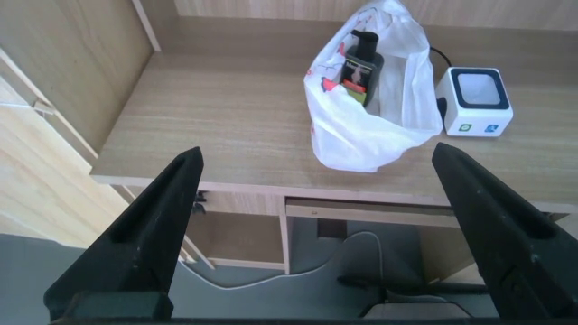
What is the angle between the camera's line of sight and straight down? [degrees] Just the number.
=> 35
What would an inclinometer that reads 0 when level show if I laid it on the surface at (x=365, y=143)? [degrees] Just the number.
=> 64
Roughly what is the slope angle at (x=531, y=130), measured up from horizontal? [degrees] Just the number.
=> 0
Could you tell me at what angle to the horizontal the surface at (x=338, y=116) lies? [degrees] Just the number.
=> 66
